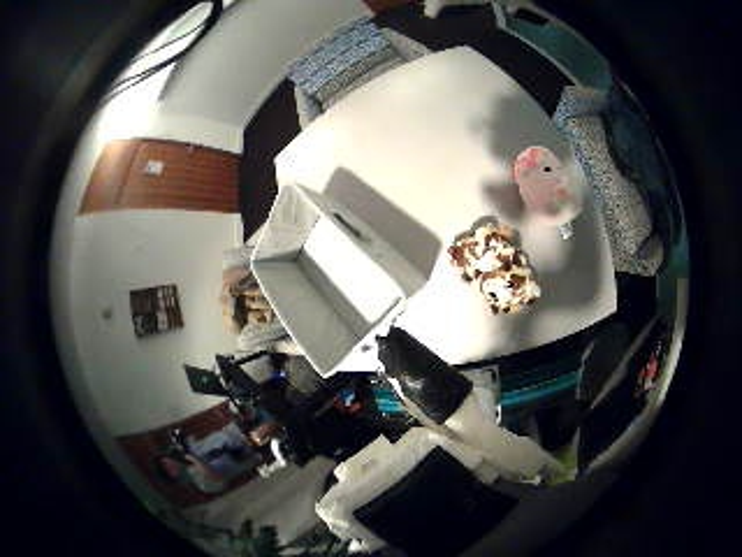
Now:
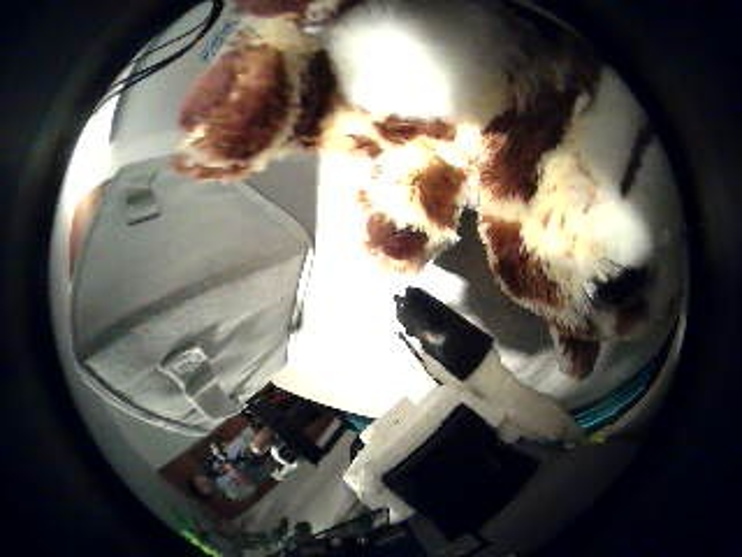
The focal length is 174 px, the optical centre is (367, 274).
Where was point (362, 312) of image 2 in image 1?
[437, 307]
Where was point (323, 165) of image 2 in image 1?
[437, 261]
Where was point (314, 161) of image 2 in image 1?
[434, 258]
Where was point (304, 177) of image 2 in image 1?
[429, 261]
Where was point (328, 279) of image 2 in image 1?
[426, 295]
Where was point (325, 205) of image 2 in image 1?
[434, 272]
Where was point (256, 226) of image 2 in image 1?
[415, 273]
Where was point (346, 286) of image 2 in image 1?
[433, 298]
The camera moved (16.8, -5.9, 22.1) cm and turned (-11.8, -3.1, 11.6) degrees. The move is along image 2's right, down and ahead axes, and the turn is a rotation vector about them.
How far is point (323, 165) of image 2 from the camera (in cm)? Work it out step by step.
In image 1: (437, 261)
Lens distortion: too large to triangulate
Estimated depth ≈ 9.0 cm
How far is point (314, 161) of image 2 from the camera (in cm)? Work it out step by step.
In image 1: (434, 258)
Lens distortion: too large to triangulate
Estimated depth ≈ 9.1 cm
